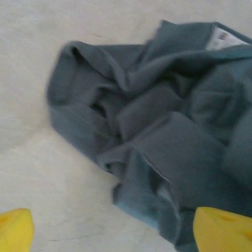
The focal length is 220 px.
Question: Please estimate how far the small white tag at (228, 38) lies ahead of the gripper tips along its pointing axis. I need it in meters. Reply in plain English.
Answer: To be level with the small white tag at (228, 38), the gripper must still advance 0.213 m.

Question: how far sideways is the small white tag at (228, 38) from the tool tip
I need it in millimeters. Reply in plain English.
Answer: The lateral shift required before the jaws line up with the small white tag at (228, 38) is 137 mm to the right.

